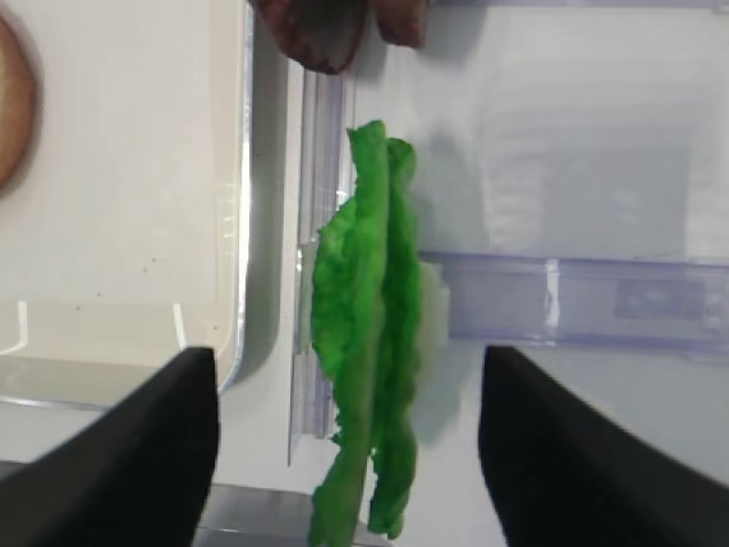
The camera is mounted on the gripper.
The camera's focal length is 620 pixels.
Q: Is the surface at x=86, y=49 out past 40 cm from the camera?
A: no
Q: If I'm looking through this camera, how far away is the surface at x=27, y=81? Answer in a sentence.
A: From where the picture was taken, the surface at x=27, y=81 is about 24.2 cm away.
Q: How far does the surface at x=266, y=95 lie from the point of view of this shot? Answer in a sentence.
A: Along the camera's viewing axis, the surface at x=266, y=95 is 24.4 cm out.
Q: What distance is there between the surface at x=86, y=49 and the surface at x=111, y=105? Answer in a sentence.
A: The actual distance between the surface at x=86, y=49 and the surface at x=111, y=105 is close to 2.4 cm.
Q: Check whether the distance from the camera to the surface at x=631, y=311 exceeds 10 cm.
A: yes
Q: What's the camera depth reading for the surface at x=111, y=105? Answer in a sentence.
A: From the lens, the surface at x=111, y=105 is about 24.8 cm away.
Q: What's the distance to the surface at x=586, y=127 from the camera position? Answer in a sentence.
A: From the viewpoint of this photo, the surface at x=586, y=127 is 23.4 cm away.
